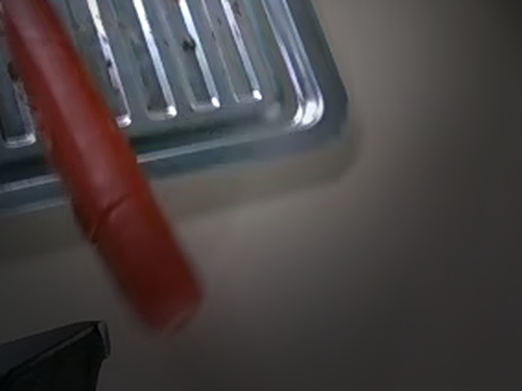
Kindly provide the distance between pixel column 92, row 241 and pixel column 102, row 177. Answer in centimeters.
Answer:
~1.4 cm.
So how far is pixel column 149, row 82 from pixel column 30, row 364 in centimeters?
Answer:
~13.9 cm.
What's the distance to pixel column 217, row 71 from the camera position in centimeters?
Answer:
~21.7 cm.
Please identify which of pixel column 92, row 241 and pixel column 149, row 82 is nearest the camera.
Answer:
Pixel column 92, row 241.
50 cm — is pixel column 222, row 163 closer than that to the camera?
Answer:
Yes.
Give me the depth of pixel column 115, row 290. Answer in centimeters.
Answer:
~18.3 cm.
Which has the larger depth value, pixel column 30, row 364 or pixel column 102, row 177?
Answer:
Pixel column 102, row 177.
